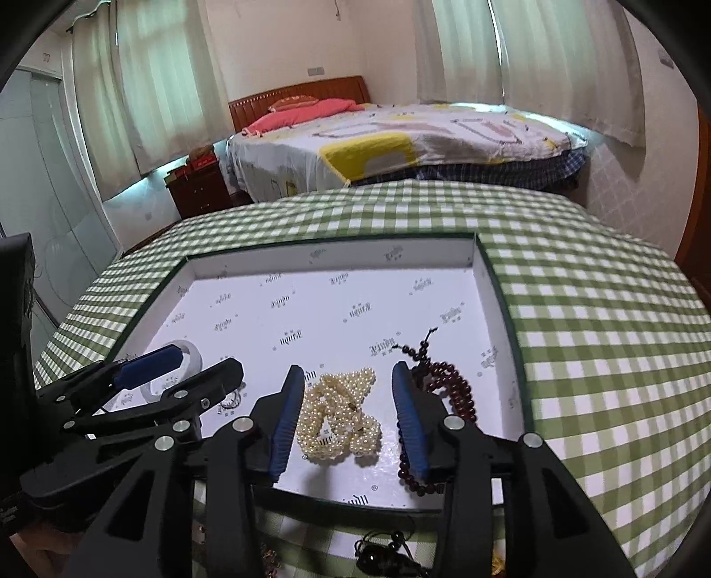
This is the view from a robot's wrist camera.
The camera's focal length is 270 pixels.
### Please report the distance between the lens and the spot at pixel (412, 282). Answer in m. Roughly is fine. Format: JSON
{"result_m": 0.23}

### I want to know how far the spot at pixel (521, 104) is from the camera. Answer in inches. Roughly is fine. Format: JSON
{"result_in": 39}

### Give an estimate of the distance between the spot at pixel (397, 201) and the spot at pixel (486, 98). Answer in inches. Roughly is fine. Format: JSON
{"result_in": 62}

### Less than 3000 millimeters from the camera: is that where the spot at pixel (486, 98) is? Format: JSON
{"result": true}

